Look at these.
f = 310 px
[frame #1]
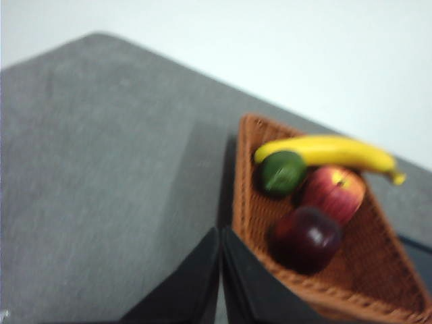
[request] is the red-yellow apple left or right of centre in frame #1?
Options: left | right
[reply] right
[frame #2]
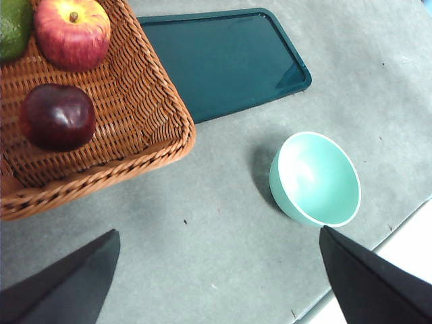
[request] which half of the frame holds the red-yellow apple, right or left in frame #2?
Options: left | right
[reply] left
